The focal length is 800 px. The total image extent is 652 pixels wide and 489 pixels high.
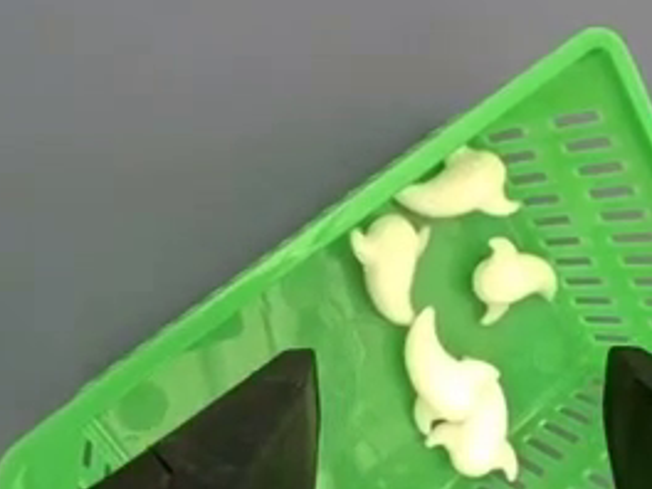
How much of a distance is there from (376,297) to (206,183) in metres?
0.05

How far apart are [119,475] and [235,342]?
0.13m

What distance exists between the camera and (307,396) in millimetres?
93

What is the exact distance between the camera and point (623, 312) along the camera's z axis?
220 millimetres

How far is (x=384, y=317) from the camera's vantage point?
8.40 inches

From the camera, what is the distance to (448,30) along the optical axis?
22.1 centimetres

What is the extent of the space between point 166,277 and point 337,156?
0.05 meters

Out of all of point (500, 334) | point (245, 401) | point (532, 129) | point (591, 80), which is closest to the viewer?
point (245, 401)

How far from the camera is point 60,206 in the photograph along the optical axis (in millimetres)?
187

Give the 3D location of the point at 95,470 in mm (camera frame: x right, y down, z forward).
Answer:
(-49, 48, 174)

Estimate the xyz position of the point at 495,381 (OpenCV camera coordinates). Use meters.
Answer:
(0.048, 0.038, 0.221)

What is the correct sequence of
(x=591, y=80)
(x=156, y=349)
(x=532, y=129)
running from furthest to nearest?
(x=532, y=129)
(x=591, y=80)
(x=156, y=349)

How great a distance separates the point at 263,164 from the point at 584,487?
0.381 ft

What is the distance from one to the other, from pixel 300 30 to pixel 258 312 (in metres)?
0.07

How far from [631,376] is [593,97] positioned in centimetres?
10.3

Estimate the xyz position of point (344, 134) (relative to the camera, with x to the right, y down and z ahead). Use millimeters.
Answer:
(5, -29, 211)

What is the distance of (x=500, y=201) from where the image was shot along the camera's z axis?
21.5 centimetres

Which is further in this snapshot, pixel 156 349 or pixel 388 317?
pixel 388 317

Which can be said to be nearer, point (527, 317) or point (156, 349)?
point (156, 349)

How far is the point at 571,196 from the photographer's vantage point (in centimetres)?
20.6

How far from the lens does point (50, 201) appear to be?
0.611 feet

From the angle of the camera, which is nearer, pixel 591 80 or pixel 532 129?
pixel 591 80

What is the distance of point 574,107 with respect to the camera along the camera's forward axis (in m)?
0.19
